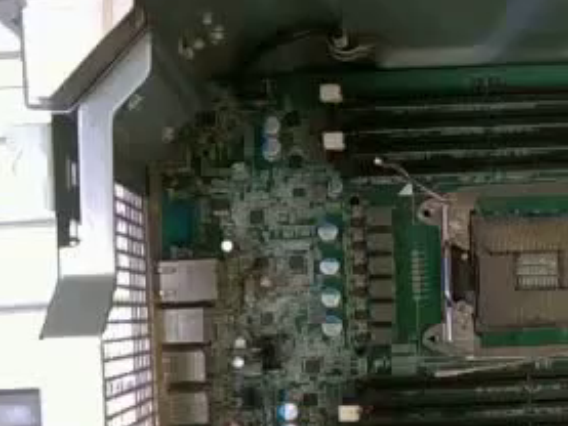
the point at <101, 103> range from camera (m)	0.232
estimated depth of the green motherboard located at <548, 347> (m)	0.345
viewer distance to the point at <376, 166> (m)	0.362
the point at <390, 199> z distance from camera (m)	0.361
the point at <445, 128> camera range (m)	0.360
